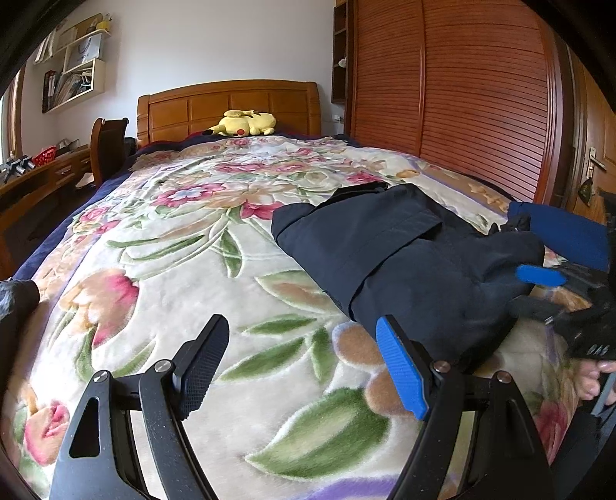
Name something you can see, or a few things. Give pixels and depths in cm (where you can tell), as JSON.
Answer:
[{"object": "yellow plush toy", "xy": [245, 123], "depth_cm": 130.5}, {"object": "chair", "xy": [110, 146]}, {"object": "wooden headboard", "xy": [227, 106], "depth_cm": 137.7}, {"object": "floral bedspread", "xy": [173, 250], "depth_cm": 31.6}, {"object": "wooden wardrobe", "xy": [462, 96], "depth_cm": 64.8}, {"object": "dark navy jacket", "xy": [404, 254]}]

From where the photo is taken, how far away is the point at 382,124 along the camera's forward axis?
119.1 centimetres

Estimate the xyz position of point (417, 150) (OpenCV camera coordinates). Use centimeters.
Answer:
(57.3, -54.0, 100.5)

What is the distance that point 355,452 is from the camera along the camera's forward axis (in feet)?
0.376

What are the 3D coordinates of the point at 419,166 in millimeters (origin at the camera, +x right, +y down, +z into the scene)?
(408, -321, 718)

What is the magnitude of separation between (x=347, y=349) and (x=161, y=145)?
1572 millimetres

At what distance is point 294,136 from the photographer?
1464mm

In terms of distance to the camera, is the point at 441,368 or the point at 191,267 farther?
the point at 191,267

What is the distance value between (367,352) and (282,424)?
3.63 inches

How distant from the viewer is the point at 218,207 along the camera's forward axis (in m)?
0.454

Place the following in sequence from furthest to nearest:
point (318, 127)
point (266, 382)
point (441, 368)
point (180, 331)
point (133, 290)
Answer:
point (318, 127) → point (133, 290) → point (180, 331) → point (266, 382) → point (441, 368)

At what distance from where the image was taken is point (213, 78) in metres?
1.285

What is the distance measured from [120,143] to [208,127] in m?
0.643

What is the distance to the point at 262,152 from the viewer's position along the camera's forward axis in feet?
3.781

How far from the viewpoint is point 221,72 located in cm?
128.3

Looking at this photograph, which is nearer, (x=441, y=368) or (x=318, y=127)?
(x=441, y=368)

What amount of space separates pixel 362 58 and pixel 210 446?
6.011 feet

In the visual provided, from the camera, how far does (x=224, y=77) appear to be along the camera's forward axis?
1.313m
